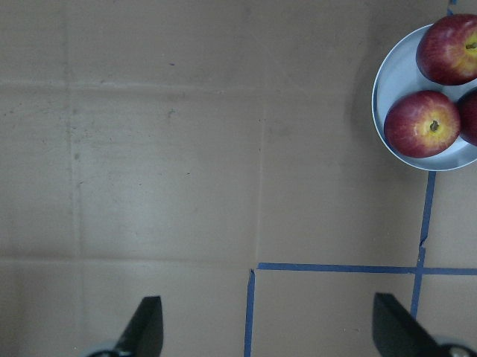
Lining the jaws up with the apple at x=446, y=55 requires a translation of 21 cm right and 17 cm up.
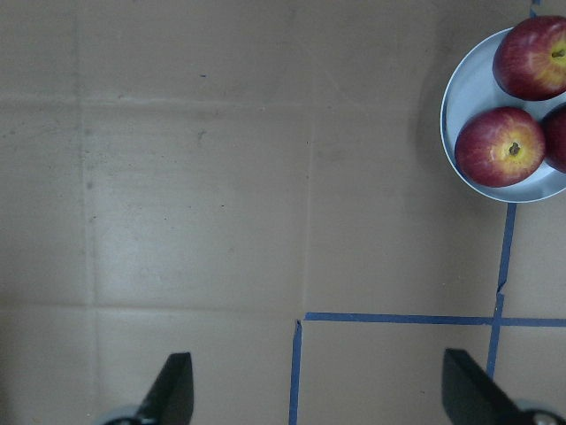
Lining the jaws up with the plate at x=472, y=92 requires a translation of 19 cm right and 16 cm up.
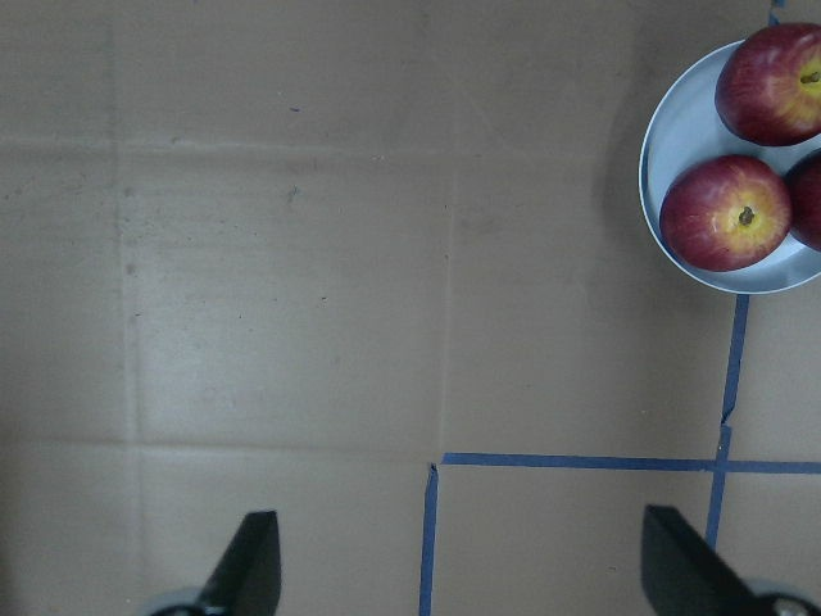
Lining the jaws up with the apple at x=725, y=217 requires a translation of 19 cm right and 10 cm up.
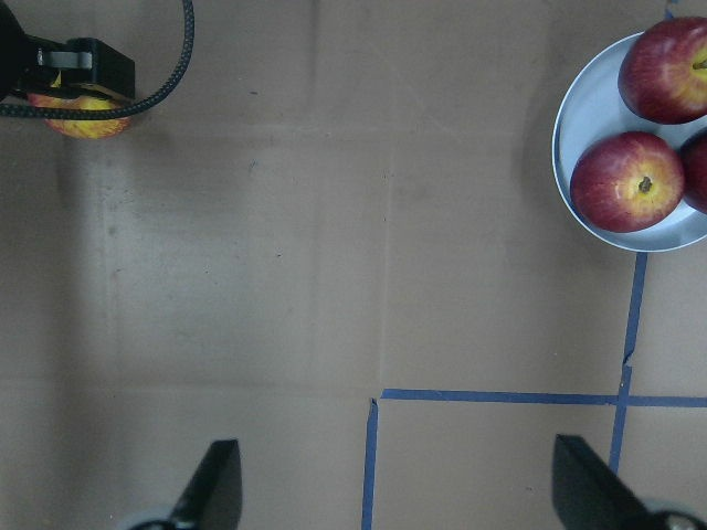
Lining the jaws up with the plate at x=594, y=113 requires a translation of 19 cm right and 16 cm up.
